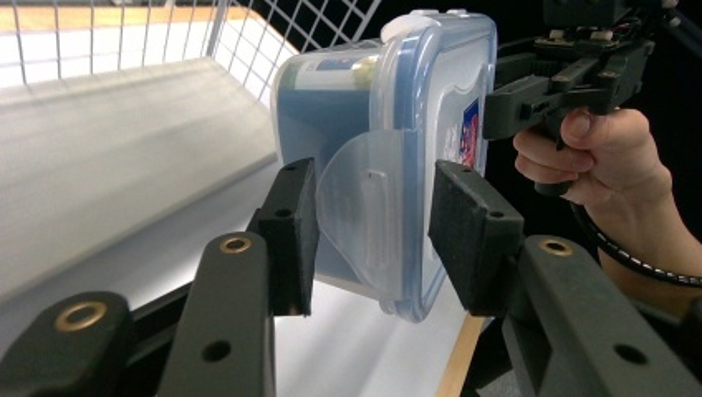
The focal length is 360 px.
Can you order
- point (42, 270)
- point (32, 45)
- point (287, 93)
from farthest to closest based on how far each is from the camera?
point (32, 45), point (42, 270), point (287, 93)

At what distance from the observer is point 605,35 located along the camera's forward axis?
8.15 inches

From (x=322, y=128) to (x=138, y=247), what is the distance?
0.694 ft

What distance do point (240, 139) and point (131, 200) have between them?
0.13m

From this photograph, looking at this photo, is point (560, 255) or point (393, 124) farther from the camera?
point (393, 124)

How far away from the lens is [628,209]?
26.9 cm

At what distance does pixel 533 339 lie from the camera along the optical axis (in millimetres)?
72

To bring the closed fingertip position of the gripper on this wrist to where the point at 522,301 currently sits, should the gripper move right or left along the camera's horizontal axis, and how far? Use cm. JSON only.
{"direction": "right", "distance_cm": 2.6}

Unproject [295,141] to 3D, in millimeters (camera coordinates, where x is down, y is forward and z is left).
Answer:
(-22, 138, 21)

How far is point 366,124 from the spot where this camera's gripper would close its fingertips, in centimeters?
2.6

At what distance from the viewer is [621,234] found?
285mm

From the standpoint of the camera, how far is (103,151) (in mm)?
282

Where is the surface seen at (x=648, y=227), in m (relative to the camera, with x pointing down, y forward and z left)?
(0.022, 0.272, -0.227)

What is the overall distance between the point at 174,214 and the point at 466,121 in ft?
0.80

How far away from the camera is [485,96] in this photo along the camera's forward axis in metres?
0.17

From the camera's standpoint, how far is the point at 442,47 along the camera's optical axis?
0.12 metres

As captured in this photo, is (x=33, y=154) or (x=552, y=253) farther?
(x=33, y=154)

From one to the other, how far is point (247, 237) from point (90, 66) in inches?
14.32

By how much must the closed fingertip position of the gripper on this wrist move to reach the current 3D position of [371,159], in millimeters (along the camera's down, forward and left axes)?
(-14, 2, 3)

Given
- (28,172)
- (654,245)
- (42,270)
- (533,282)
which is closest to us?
(533,282)

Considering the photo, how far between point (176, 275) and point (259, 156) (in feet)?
0.47

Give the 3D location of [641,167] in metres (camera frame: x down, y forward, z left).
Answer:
(-0.020, 0.232, -0.189)

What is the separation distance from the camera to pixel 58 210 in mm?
239

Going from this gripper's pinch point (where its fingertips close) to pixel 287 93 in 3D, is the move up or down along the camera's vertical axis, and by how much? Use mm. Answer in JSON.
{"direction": "up", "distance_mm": 40}

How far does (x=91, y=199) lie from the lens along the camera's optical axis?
10.03 inches

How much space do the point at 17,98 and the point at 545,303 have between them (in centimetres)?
37.1

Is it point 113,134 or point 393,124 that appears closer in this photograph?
point 393,124
